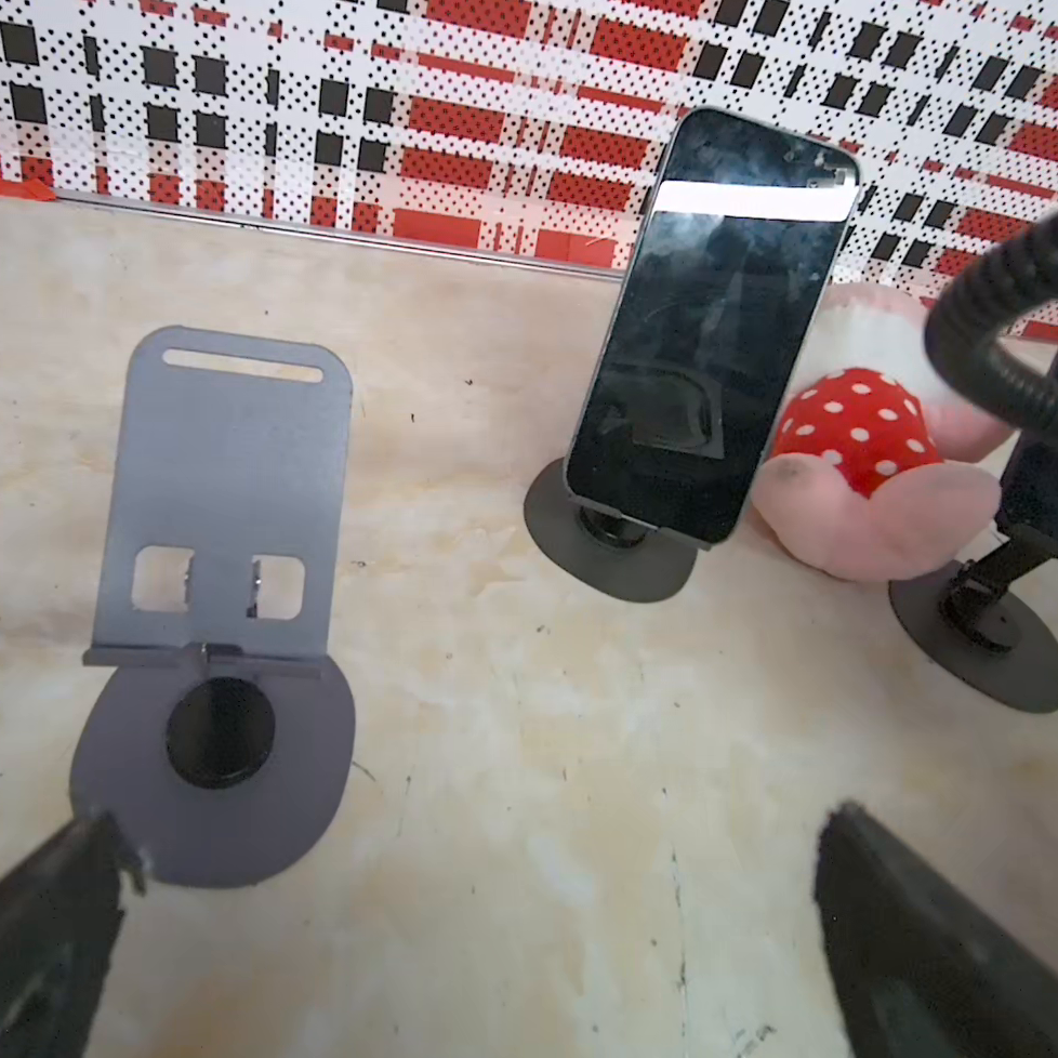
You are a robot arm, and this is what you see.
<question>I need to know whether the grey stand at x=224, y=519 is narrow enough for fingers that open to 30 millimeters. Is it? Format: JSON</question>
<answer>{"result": false}</answer>
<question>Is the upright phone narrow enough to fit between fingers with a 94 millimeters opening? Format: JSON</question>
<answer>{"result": true}</answer>
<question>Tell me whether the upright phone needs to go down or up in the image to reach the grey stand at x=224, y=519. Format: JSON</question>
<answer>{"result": "down"}</answer>
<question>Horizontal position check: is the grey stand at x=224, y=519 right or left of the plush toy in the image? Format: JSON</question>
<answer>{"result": "left"}</answer>
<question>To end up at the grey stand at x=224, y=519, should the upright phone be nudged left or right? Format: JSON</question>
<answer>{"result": "left"}</answer>
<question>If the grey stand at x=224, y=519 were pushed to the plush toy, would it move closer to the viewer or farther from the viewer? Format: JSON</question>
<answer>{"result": "farther"}</answer>
